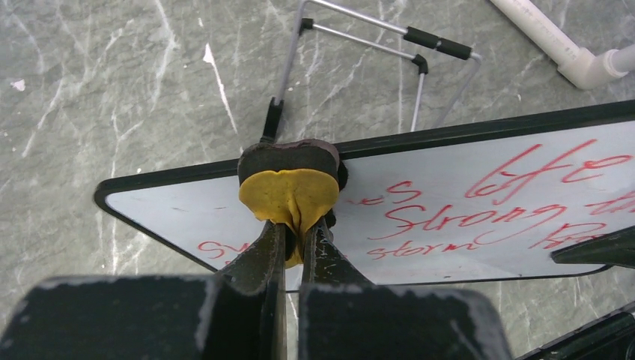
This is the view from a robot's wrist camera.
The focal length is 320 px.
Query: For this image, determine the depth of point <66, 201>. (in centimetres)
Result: That's 30.2 centimetres.
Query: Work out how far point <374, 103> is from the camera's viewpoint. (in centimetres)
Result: About 36.2 centimetres from the camera.
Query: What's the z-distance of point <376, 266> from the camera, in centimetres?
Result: About 24.3 centimetres from the camera.
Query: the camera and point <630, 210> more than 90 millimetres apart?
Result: Yes
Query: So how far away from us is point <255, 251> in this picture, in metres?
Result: Around 0.096 metres.
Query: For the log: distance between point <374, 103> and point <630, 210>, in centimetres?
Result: Just about 24.4 centimetres.
